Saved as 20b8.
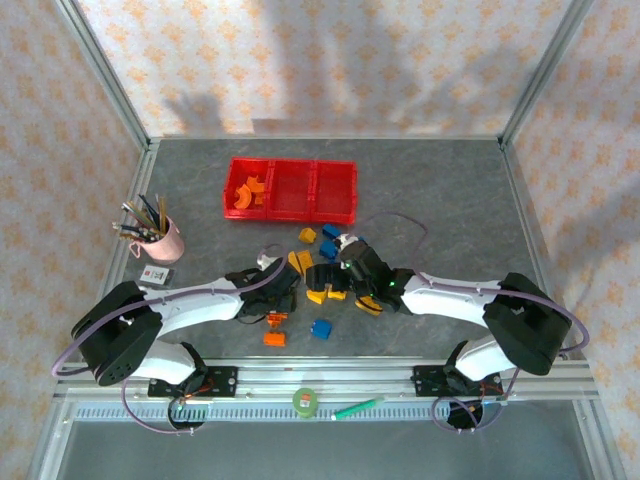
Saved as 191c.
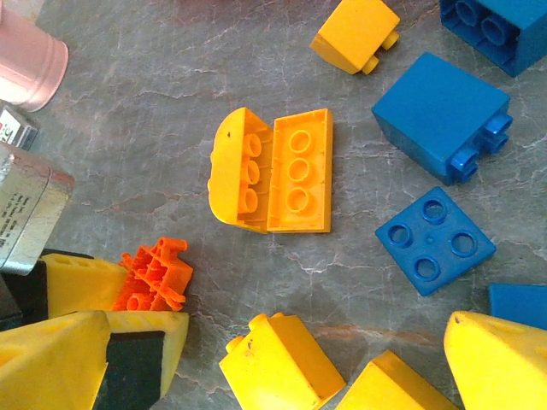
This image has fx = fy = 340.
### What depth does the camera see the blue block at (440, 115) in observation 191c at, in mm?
It's roughly 126 millimeters from the lens.

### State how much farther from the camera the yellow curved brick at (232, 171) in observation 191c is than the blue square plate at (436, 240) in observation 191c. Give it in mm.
Just about 45 millimeters.

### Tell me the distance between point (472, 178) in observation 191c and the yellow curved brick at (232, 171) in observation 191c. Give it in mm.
Close to 111 millimeters.

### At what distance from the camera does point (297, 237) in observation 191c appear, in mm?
I'd say 179 millimeters.

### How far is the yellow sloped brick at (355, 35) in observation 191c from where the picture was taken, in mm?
166 millimeters.

